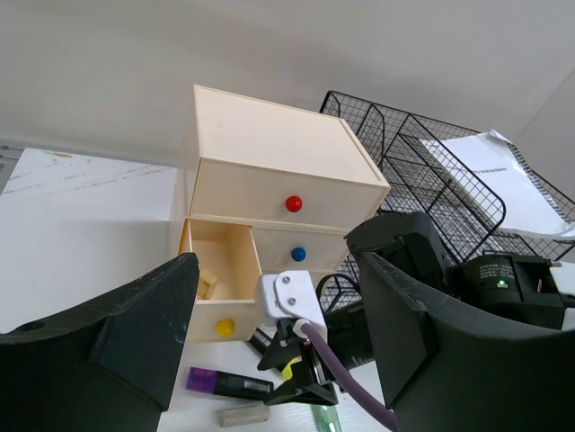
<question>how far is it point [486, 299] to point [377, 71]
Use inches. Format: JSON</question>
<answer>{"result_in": 22.2}</answer>
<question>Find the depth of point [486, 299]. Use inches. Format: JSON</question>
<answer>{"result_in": 10.6}</answer>
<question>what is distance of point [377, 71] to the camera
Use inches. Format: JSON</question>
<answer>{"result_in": 27.7}</answer>
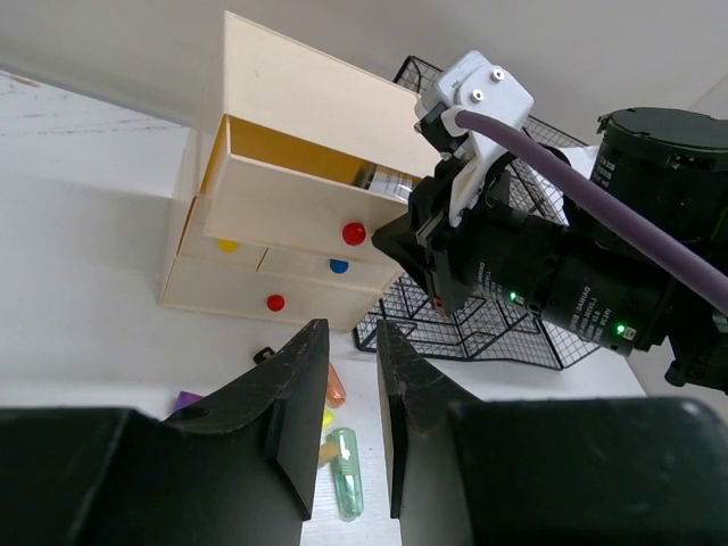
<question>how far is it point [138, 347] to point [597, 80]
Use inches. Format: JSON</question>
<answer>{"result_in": 32.0}</answer>
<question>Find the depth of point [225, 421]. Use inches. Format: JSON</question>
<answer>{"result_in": 2.7}</answer>
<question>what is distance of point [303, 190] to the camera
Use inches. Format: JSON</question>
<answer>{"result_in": 13.2}</answer>
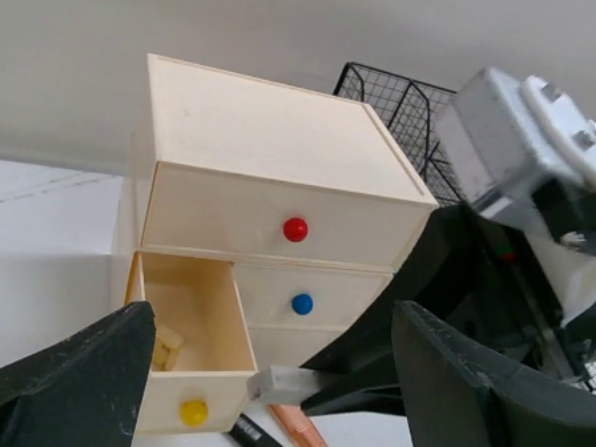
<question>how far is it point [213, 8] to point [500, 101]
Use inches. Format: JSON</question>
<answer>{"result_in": 22.1}</answer>
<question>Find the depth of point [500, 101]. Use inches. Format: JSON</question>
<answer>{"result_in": 5.7}</answer>
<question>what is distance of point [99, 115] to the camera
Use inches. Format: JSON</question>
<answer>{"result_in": 26.7}</answer>
